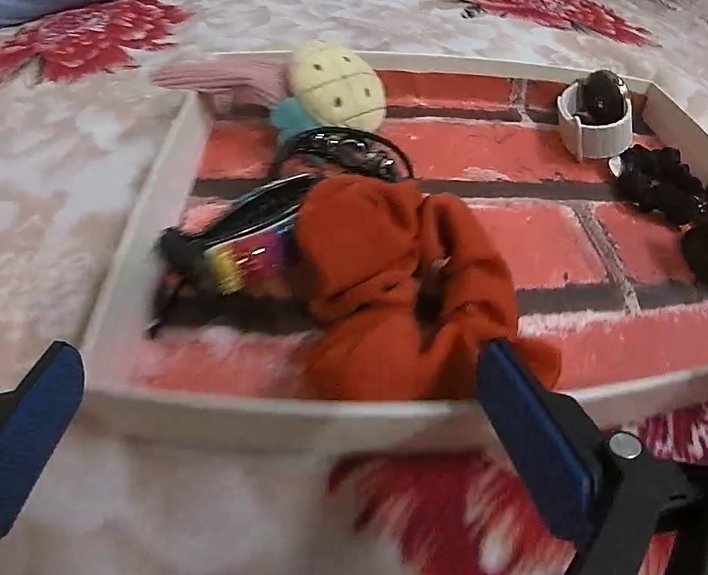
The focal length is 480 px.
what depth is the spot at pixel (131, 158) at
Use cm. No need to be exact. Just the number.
24
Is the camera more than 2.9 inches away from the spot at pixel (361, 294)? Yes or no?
yes
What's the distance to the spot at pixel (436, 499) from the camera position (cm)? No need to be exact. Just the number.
14
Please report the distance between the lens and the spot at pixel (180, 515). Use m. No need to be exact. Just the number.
0.13
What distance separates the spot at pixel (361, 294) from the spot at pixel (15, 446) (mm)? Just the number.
102
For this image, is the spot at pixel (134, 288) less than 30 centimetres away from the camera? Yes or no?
yes
